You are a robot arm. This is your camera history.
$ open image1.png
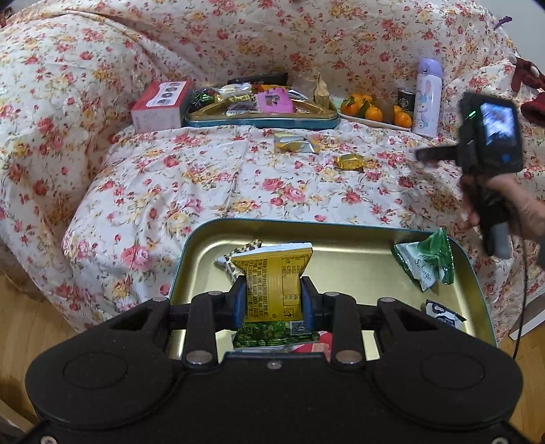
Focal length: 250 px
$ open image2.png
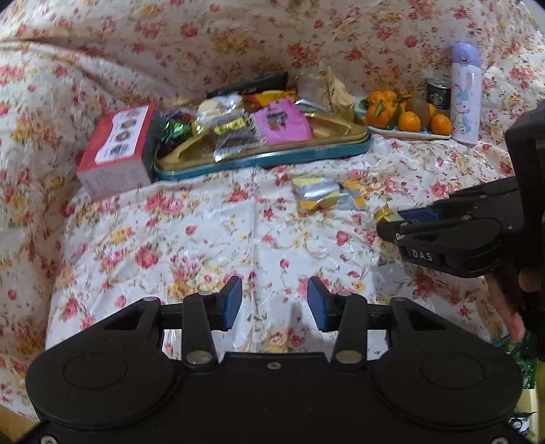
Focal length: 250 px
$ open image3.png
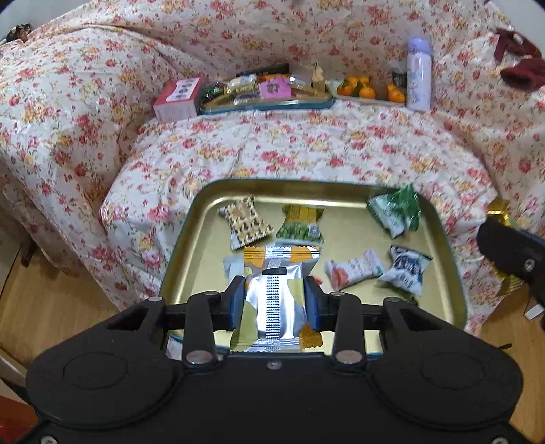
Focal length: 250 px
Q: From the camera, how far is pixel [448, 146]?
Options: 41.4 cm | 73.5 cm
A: 41.4 cm
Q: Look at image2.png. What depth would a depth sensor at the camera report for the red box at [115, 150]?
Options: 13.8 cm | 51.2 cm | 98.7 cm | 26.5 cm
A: 26.5 cm
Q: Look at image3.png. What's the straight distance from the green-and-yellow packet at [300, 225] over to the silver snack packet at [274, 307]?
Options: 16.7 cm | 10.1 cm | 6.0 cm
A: 16.7 cm
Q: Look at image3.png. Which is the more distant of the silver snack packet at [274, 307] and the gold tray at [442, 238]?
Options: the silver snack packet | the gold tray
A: the gold tray
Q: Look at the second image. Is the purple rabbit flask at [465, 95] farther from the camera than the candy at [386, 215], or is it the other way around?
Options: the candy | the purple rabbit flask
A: the purple rabbit flask
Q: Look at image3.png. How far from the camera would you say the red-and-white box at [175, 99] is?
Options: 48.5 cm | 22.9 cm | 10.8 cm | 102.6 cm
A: 48.5 cm
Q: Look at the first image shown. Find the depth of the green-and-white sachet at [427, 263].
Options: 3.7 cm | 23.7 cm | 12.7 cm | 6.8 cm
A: 23.7 cm
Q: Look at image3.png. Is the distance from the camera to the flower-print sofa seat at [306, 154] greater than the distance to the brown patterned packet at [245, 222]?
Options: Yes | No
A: Yes
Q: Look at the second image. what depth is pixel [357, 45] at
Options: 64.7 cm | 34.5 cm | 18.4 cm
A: 34.5 cm
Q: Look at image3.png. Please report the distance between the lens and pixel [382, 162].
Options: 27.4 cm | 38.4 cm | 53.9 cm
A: 38.4 cm
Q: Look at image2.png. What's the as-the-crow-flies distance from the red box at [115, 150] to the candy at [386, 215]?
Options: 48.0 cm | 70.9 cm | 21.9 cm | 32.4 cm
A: 32.4 cm
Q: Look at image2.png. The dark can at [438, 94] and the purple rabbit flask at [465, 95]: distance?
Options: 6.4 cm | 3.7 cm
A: 6.4 cm
